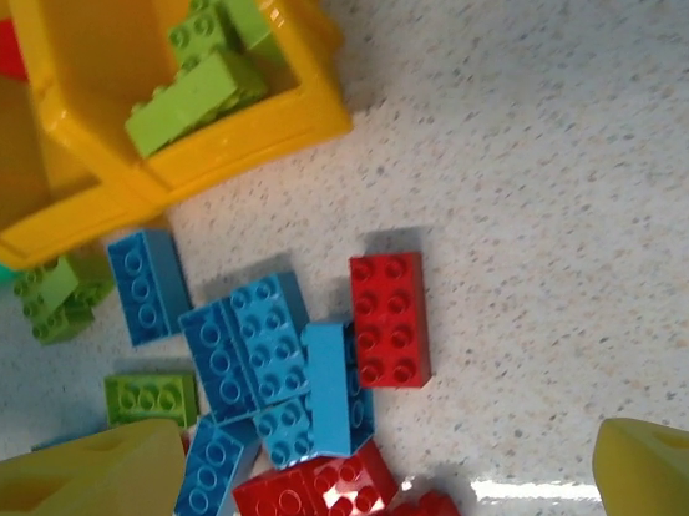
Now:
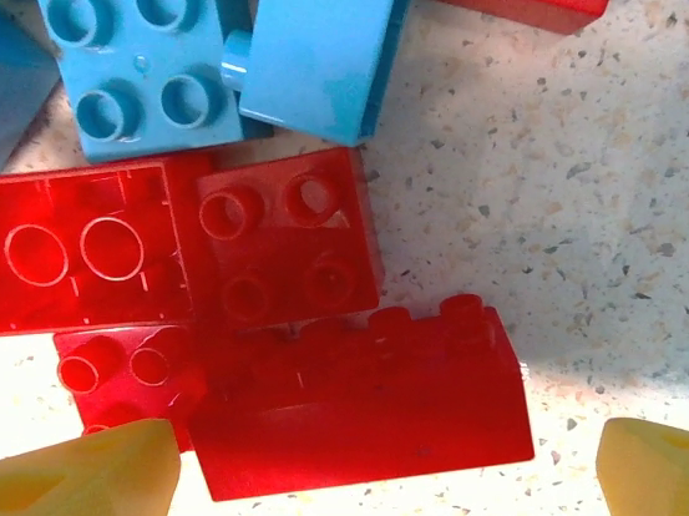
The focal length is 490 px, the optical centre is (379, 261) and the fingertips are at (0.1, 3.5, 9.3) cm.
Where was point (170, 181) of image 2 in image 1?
[302, 474]
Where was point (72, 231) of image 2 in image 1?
[276, 498]
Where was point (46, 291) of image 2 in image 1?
out of view
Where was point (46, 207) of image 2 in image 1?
[267, 491]
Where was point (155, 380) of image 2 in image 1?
out of view
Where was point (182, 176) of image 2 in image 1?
[307, 471]
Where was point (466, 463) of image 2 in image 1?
out of view
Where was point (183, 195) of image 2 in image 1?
[308, 477]
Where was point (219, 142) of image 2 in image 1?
[315, 457]
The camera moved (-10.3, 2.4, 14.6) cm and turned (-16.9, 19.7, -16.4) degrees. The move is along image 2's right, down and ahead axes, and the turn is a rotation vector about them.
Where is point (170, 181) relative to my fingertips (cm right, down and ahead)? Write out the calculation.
Match in image 1: (302, 474)
Lens distortion: small
Corrected for the turn = (302, 474) rotated by (16.9, -19.7, 16.4) degrees = (84, 279)
Disparity in y = 279 - 181 = 98 px
Pixels from centre = 279 - 261 = 18 px
Depth = (focal length * move down - pixels from centre * move ahead) / disparity = (490 * 2.4 - 18 * 14.6) / 98 = (1176 - 262.8) / 98 = 913.2 / 98 = 9.3 cm
Right of the camera = (x - centre x) * depth / focal length = (170 - 379) * 9.3 / 490 = -4.0 cm
Down from the camera = (y - centre y) * depth / focal length = (181 - 261) * 9.3 / 490 = -1.5 cm
From the fingertips = (right, down, depth) - fingertips = (-4.0, -1.5, 9.3) - (0.1, 3.5, 9.3) = (-4.1, -5.0, 0.0) cm
If I closed now, would that point be between the fingertips? no
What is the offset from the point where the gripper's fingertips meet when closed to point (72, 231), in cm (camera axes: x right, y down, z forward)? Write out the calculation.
Match in image 1: (276, 498)
Lens distortion: small
Corrected for the turn = (276, 498) rotated by (16.9, -19.7, 16.4) degrees = (48, 297)
Disparity in y = 297 - 231 = 66 px
Pixels from centre = 297 - 261 = 36 px
Depth = (focal length * move down - pixels from centre * move ahead) / disparity = (490 * 2.4 - 36 * 14.6) / 66 = (1176 - 525.6) / 66 = 650.4 / 66 = 9.9 cm
Right of the camera = (x - centre x) * depth / focal length = (72 - 379) * 9.9 / 490 = -6.2 cm
Down from the camera = (y - centre y) * depth / focal length = (231 - 261) * 9.9 / 490 = -0.6 cm
From the fingertips = (right, down, depth) - fingertips = (-6.2, -0.6, 9.9) - (0.1, 3.5, 9.3) = (-6.3, -4.1, 0.6) cm
If I closed now, would that point be between the fingertips? no
